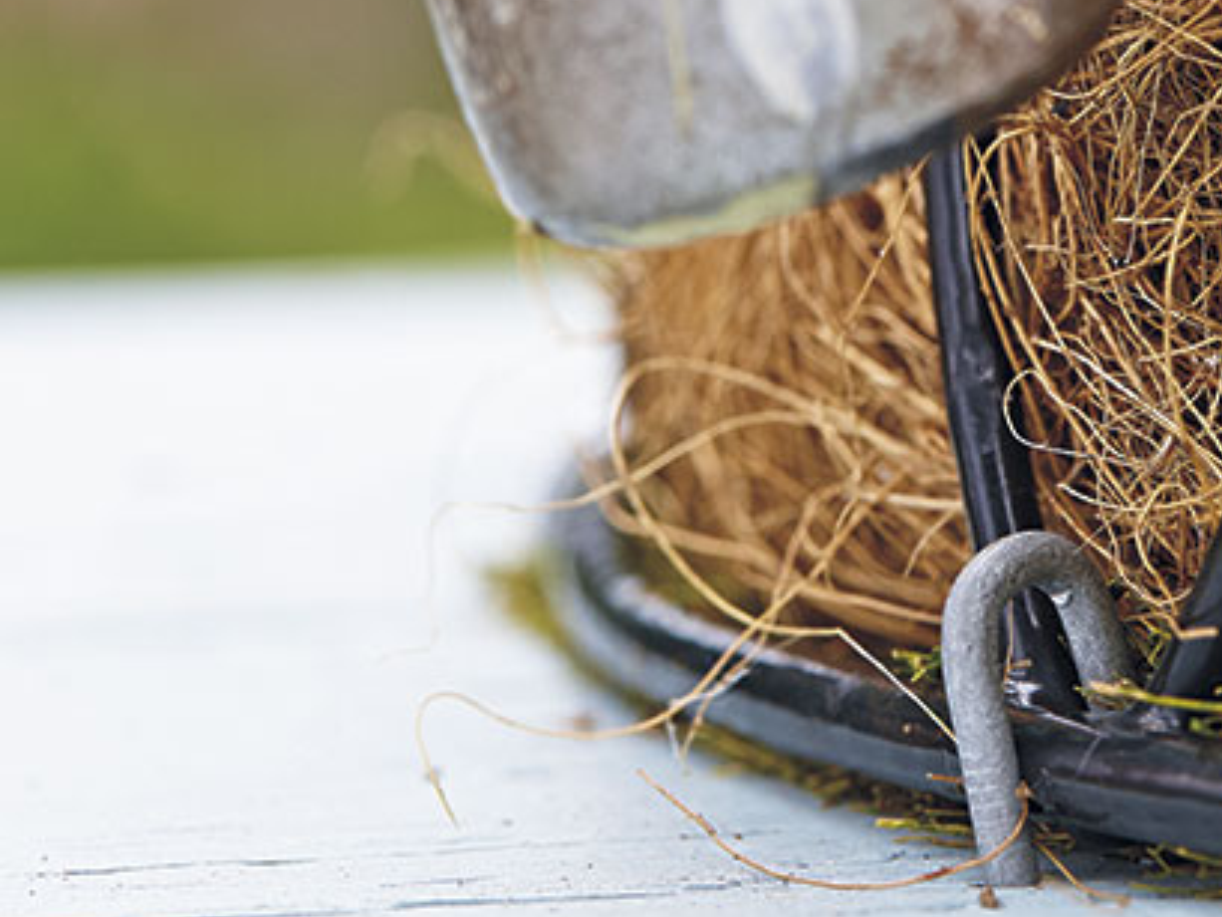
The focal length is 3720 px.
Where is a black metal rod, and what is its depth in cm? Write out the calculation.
Position in the image: (990, 428)
Endpoints: (930, 159), (1050, 709)
Size in pixels = √((1050 - 930)² + (709 - 159)²) = 563 px
True size ≈ 3.8 cm
Depth = focal length × true size / size in pixels = 3720 × 3.8 / 563 = 25.1 cm
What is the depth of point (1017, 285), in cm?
25.9
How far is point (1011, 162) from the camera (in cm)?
26.1
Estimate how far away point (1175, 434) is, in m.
0.24
